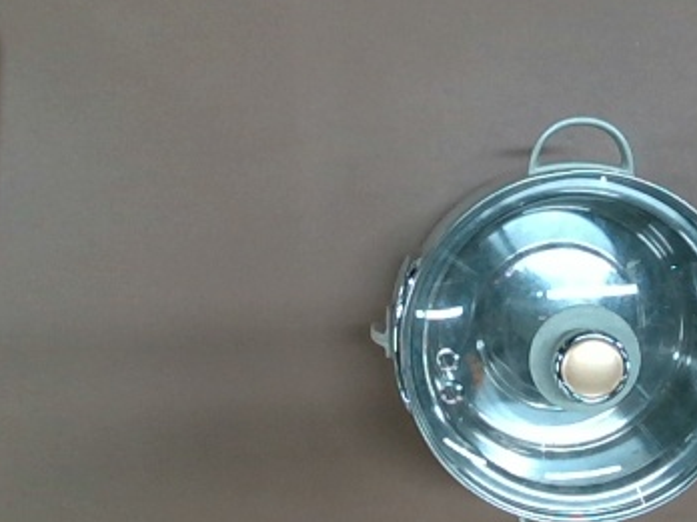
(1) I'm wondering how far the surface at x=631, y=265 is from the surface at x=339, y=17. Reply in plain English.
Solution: Going straight from the surface at x=339, y=17 to the surface at x=631, y=265 covers 30.6 cm.
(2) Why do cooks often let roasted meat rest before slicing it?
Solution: Resting helps the meat hold on to more of its juices when it is cut.
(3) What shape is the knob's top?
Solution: The top of the knob is round.
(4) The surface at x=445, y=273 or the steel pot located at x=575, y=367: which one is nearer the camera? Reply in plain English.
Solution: The nearer to the camera, of the surface at x=445, y=273 and the steel pot located at x=575, y=367, is the steel pot located at x=575, y=367.
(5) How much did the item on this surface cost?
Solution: I can't tell the price from the photo.
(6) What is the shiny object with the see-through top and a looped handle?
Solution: It looks like a cooking pot with a glass lid.
